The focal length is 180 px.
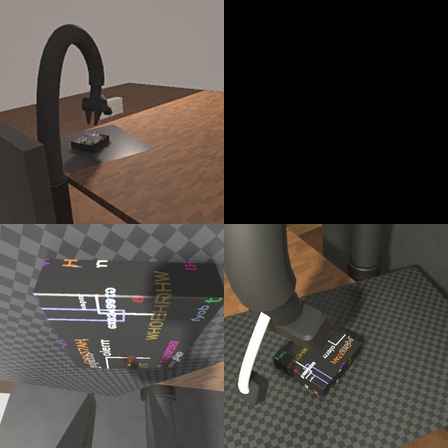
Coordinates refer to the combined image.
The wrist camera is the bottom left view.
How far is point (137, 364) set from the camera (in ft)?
0.665

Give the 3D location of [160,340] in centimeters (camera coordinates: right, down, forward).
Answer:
(4.3, 0.4, 15.3)

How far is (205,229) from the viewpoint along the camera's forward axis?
103 millimetres

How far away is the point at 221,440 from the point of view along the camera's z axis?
66.5cm

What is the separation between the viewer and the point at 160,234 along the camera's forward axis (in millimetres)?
108

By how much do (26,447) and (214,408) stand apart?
0.702 metres

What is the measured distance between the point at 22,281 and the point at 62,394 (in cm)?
52.6

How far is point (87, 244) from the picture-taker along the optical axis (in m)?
0.117

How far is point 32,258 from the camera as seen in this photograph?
0.129 meters

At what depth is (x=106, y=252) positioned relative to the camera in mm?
121

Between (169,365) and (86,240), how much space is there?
15.1 centimetres

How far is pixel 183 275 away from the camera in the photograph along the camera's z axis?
4.56 inches

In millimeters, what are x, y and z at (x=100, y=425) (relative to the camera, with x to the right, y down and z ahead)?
(-37, 293, 591)

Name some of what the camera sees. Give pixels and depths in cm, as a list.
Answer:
- box [128, 309]: 11.9 cm
